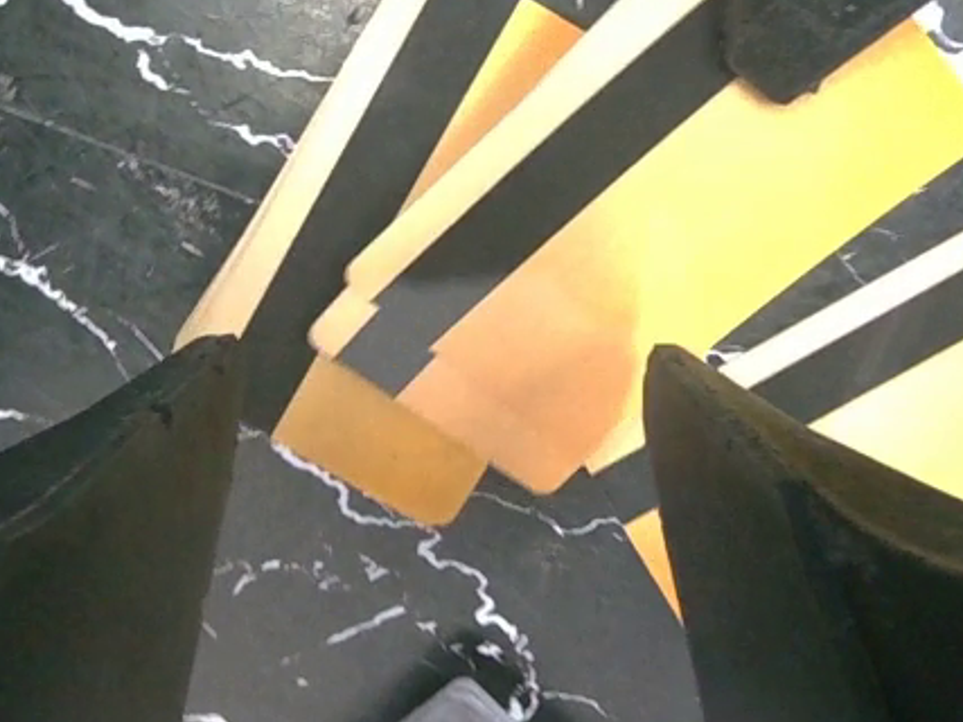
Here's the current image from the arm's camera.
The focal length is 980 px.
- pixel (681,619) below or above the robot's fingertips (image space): below
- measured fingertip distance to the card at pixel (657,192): 42 mm
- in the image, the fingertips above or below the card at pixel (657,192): below
